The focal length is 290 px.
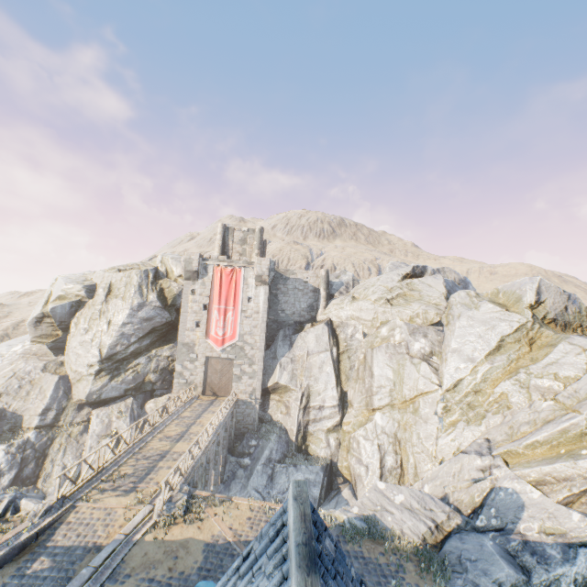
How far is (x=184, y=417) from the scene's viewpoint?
2320cm

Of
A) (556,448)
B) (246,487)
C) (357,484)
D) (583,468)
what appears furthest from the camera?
(246,487)

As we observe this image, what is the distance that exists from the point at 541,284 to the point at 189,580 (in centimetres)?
2581

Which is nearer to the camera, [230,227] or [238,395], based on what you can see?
[238,395]

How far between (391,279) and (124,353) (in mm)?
29611

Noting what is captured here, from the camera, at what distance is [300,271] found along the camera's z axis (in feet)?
114

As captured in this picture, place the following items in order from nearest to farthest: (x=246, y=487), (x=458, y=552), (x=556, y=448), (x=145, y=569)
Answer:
(x=145, y=569)
(x=458, y=552)
(x=556, y=448)
(x=246, y=487)

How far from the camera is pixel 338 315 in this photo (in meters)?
32.3

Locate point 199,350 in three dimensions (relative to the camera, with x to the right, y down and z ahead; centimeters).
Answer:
(-978, 597, 3055)

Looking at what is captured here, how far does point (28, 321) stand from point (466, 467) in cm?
4446

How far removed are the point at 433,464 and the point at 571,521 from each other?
29.3 feet

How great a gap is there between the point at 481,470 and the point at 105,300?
118 ft

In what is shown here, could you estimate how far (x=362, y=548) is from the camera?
35.6 ft

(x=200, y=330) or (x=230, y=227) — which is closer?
(x=200, y=330)

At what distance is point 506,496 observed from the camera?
39.4 feet

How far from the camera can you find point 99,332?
3067 cm

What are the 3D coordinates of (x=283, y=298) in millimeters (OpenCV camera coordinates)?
(-1127, 590, 34344)

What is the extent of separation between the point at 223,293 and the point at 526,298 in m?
26.0

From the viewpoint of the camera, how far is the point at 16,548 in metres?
9.86

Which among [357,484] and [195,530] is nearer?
[195,530]

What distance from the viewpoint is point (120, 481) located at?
13.9m

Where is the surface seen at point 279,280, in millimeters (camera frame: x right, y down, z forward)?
(-1673, -1565, 34531)

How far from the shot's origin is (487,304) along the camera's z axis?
72.6ft
